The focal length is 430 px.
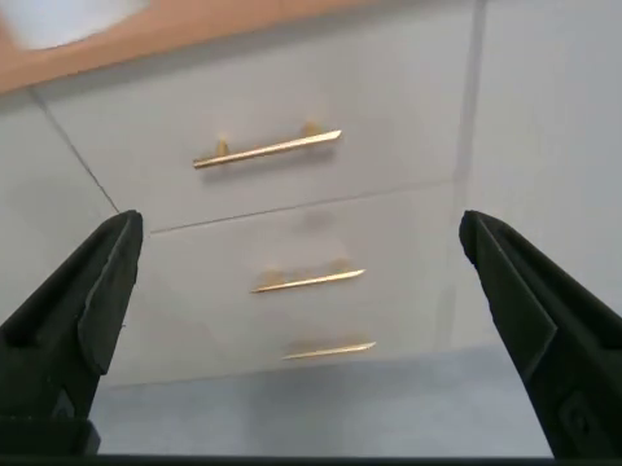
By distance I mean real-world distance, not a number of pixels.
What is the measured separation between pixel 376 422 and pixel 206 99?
743 mm

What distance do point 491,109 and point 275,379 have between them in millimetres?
733

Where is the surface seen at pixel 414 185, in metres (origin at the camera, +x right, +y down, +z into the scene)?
(0.121, -0.057, 0.517)

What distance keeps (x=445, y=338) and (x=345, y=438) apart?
0.288 m

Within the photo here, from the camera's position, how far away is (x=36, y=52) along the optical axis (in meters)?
0.358

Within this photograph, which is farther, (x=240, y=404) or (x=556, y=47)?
(x=240, y=404)

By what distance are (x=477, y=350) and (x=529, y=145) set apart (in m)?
0.550

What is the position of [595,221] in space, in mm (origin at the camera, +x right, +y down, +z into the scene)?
(390, -15, 614)

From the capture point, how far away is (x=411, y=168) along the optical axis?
0.497 m

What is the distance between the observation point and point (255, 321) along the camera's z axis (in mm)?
710

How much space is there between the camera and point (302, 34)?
0.361 metres

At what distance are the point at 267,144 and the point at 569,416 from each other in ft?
1.284

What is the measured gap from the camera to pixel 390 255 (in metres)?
0.615

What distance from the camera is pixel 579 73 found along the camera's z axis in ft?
1.422

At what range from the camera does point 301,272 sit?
615 mm

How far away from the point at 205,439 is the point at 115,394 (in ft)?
0.873

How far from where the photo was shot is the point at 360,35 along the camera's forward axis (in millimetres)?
371

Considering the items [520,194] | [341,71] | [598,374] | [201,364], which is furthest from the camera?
[201,364]

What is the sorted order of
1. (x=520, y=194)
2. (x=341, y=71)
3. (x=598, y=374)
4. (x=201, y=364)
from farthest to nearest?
(x=201, y=364)
(x=520, y=194)
(x=341, y=71)
(x=598, y=374)

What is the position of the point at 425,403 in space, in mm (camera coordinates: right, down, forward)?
(231, 348, 880)

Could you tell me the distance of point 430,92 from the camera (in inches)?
16.74

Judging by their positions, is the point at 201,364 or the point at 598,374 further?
the point at 201,364

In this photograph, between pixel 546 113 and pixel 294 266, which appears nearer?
pixel 546 113
